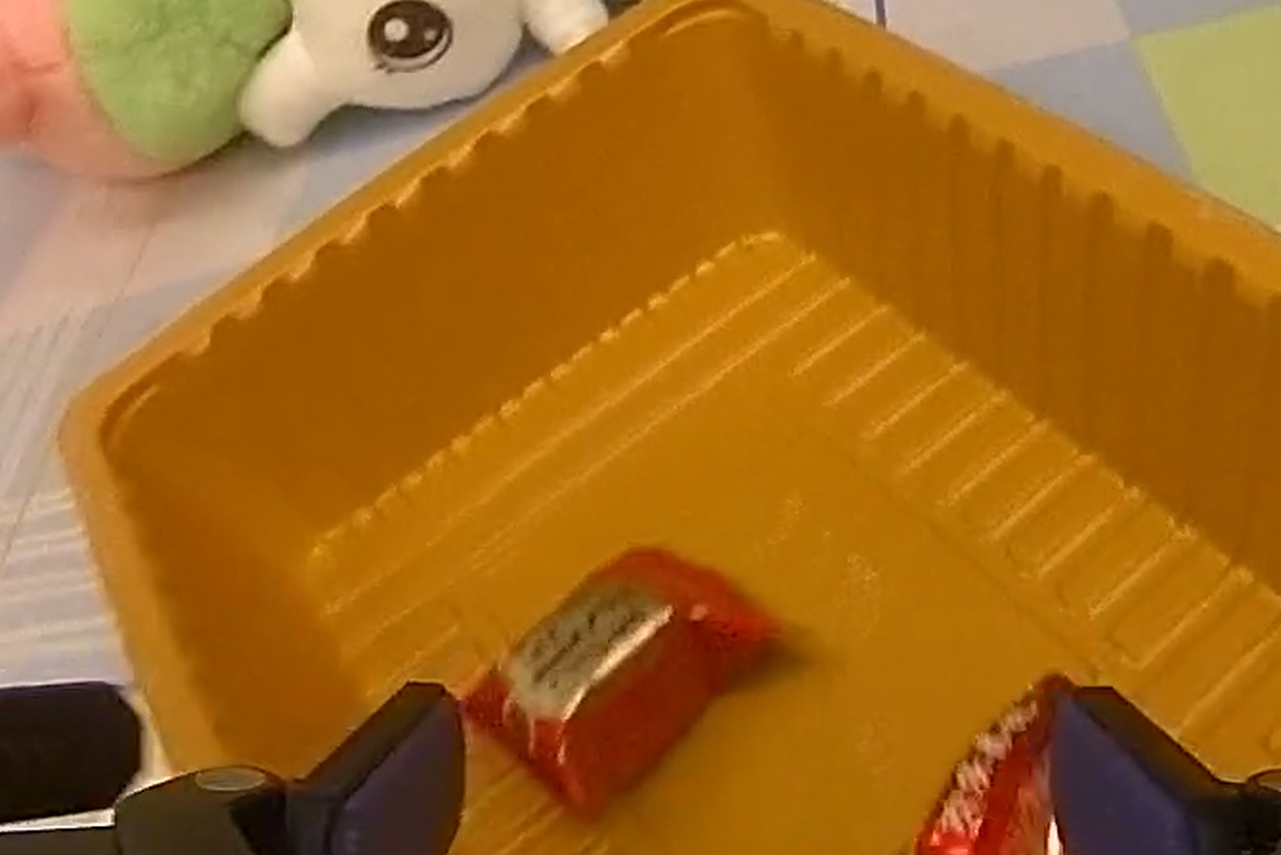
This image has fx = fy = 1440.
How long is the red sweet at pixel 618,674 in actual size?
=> 5.4 centimetres
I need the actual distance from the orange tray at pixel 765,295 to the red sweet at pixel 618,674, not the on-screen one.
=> 13.6 centimetres
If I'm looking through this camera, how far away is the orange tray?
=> 37.6 centimetres
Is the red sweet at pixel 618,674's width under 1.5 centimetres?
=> Nope
